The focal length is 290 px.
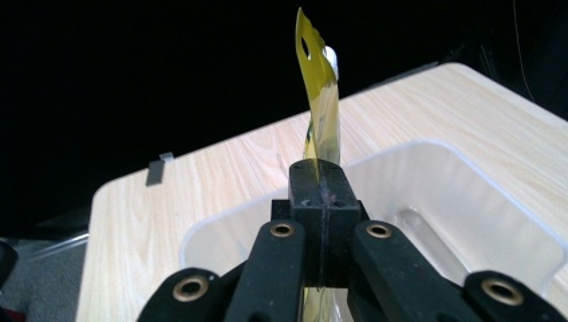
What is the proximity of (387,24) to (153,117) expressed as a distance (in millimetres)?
818

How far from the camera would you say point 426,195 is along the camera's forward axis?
0.29 metres

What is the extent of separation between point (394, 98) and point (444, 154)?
8.63 inches

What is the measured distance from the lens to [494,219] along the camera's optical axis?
0.22m

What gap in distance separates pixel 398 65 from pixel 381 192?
3.232 feet

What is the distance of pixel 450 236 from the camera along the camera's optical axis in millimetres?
278

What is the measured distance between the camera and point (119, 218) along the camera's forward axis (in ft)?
1.20

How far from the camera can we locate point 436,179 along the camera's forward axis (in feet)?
0.88

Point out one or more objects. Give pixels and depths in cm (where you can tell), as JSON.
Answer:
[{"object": "pouch", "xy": [322, 101]}, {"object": "container", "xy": [470, 201], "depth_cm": 23.9}]

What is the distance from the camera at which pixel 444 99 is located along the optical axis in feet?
1.40

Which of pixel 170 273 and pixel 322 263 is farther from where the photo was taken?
pixel 170 273

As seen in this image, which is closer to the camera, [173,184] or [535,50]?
[173,184]

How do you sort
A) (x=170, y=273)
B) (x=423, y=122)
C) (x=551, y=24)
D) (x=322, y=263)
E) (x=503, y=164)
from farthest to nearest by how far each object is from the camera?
(x=551, y=24), (x=423, y=122), (x=503, y=164), (x=170, y=273), (x=322, y=263)

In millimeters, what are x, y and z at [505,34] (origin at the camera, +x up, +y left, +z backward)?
(477, -830, -1076)

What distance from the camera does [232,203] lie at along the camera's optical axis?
35.4 cm

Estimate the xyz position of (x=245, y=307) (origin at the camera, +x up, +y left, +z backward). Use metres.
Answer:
(-0.025, 0.006, -0.049)

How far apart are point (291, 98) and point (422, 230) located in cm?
75.6

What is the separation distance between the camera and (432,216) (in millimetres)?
295
